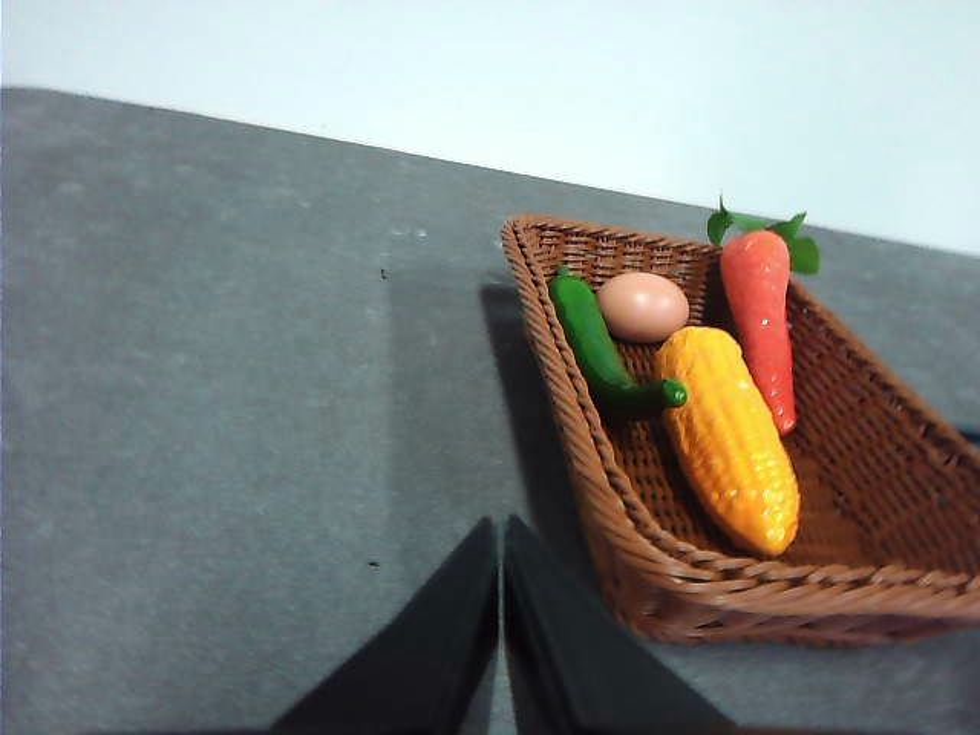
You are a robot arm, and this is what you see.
Query: Is the fingertip distance to the brown wicker basket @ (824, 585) shorter than 6 centimetres?
Result: no
Query: How far are the gripper fingertips from the peach egg-like ball, in cm?
Result: The gap from the gripper tips to the peach egg-like ball is around 31.7 centimetres.
Query: distance from fingertips to the corn, in cm?
Result: The distance separating the corn from the fingertips is 20.2 centimetres.
